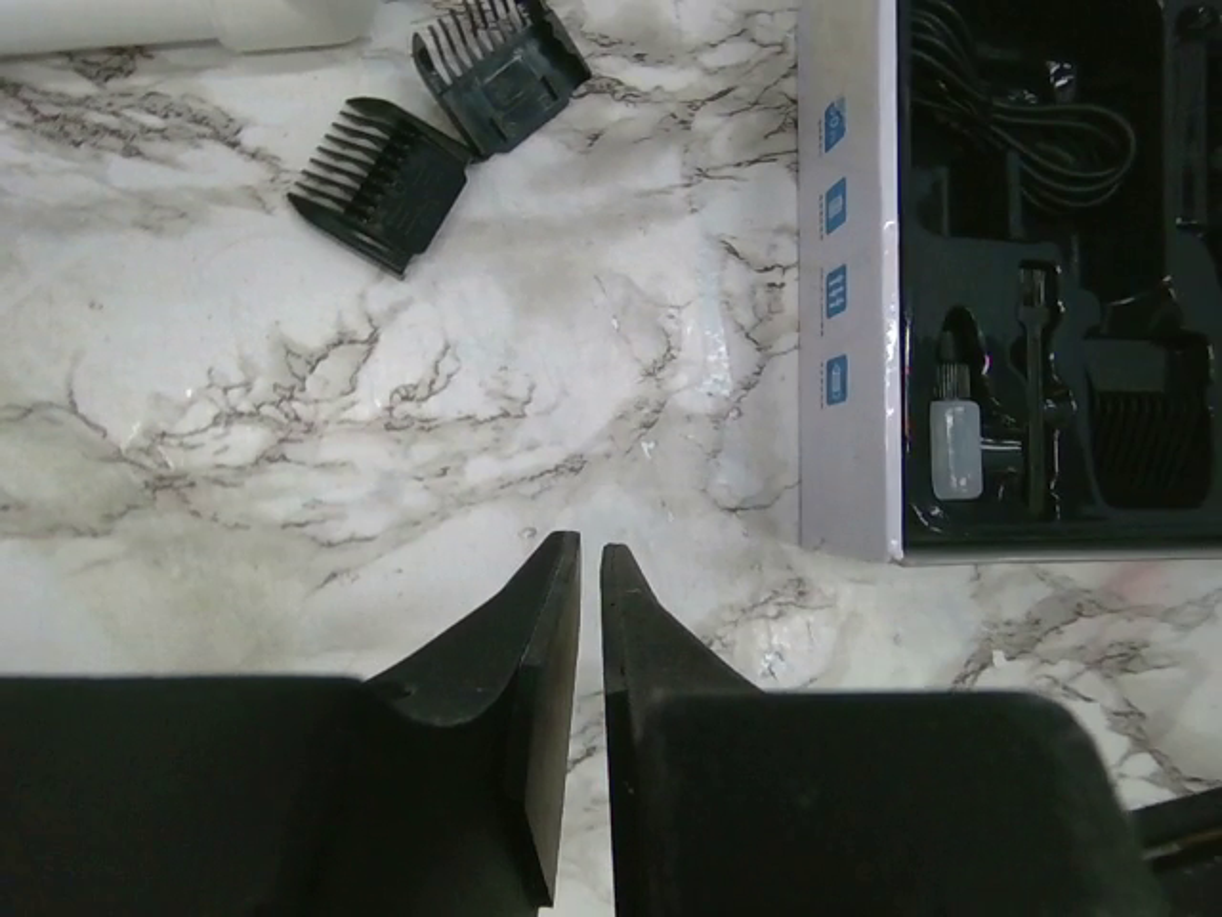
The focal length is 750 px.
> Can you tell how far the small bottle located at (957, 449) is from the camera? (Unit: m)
0.234 metres
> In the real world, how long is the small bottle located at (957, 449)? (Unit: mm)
52 millimetres
